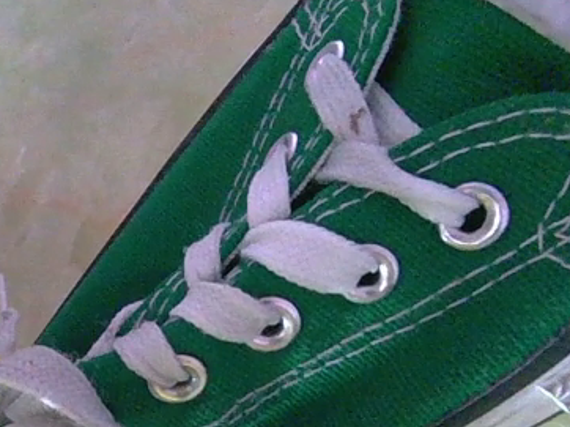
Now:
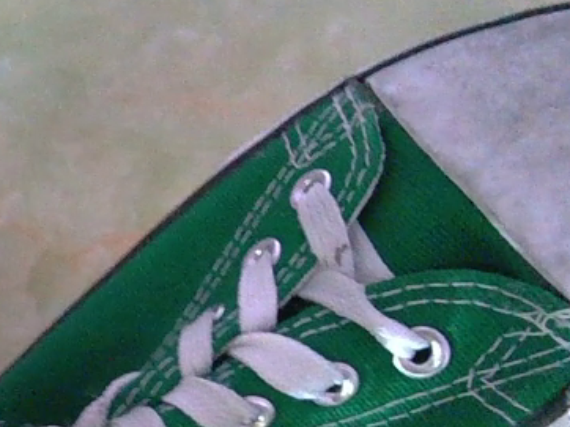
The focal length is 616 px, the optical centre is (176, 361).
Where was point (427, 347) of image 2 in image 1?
[478, 208]
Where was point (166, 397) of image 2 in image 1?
[172, 311]
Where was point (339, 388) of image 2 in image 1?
[375, 277]
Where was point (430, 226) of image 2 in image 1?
[462, 61]
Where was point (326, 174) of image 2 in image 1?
[339, 43]
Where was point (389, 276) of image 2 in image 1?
[418, 132]
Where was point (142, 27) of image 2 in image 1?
out of view
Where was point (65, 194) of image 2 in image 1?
[98, 160]
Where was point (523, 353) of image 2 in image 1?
out of view
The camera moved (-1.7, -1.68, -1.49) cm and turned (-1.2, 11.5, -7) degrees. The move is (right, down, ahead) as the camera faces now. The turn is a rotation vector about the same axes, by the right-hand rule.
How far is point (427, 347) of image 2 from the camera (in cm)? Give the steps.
Match in image 1: (478, 208)
Lens distortion: small
With the camera's turn undone = (478, 208) rotated by (1.2, -11.5, 7) degrees = (353, 234)
Disparity in y = 234 - 347 = -113 px
Pixels from centre = 234 - 361 = -127 px
Depth = (focal length * move down - pixels from centre * move ahead) / disparity = (616 * (-1.68) - (-127) * (-1.49)) / (-113) = (-1034.88 - 189.23) / (-113) = -1224.11 / (-113) = 10.8 cm
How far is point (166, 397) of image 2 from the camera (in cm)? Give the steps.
Match in image 1: (172, 311)
Lens distortion: small
With the camera's turn undone = (172, 311) rotated by (1.2, -11.5, 7) degrees = (54, 289)
Disparity in x = 54 - 166 = -112 px
Pixels from centre = 54 - 176 = -122 px
Depth = (focal length * move right - pixels from centre * move ahead) / disparity = (616 * (-1.7) - (-122) * (-1.49)) / (-112) = (-1047.2 - 181.78) / (-112) = -1228.98 / (-112) = 11.0 cm
